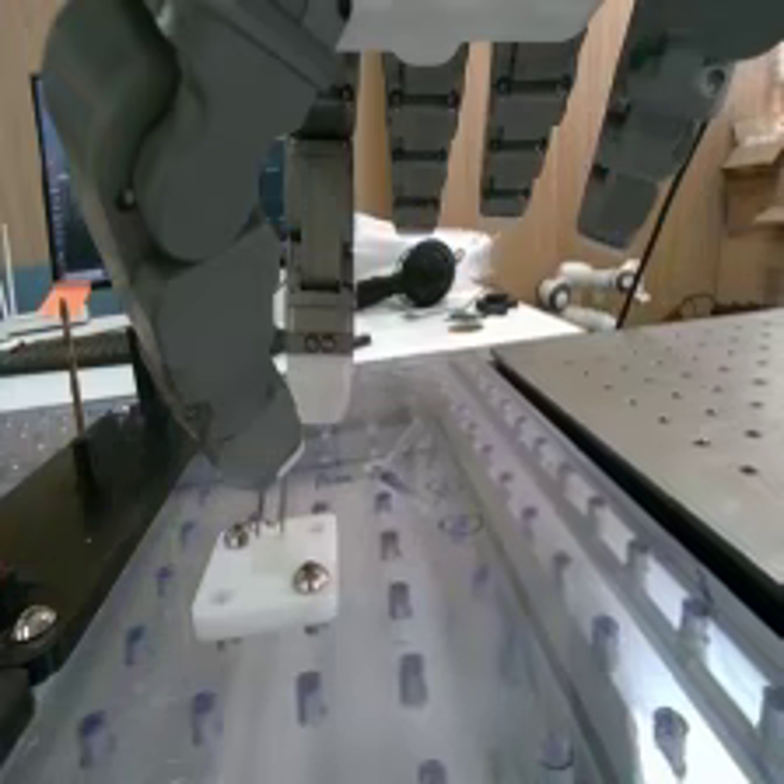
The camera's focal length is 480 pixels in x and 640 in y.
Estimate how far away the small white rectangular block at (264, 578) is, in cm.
13.3
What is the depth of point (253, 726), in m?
0.107
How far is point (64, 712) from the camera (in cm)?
11.4
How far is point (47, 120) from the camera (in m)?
0.939
